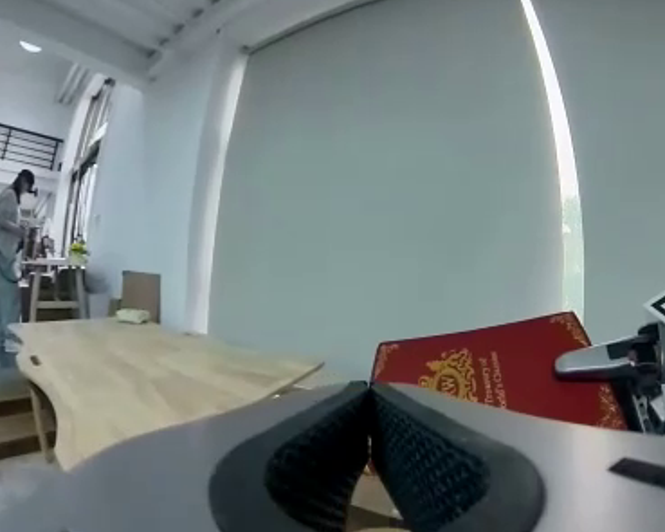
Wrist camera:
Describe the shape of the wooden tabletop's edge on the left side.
The tabletop's edge is curved and wavy rather than straight.
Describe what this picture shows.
A gripper's dark textured fingers are in the foreground near a red book with gold decoration, with another gripper at the right, a light wooden table at the left, large pale window blinds behind, and a person standing in the background.
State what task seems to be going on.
Handling a red book with grippers
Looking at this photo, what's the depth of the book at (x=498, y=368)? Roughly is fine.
0.22 meters.
